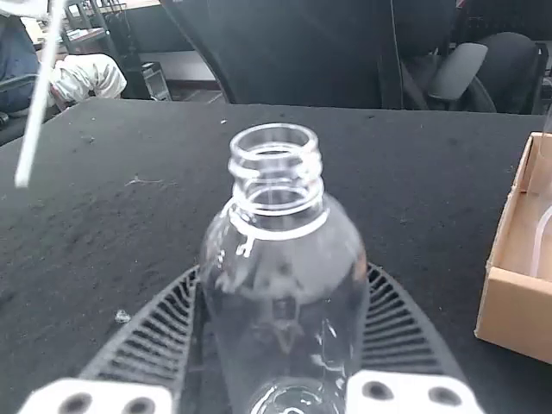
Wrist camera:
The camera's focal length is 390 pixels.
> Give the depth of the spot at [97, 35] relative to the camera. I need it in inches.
approximately 76.1 in
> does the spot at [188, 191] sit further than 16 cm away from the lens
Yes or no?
yes
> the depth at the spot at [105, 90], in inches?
approximately 63.5 in
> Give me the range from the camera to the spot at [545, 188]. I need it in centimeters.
approximately 25.8 cm
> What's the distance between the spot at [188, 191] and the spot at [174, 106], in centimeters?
approximately 20.5 cm
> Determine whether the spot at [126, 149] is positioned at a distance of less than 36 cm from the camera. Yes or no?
no
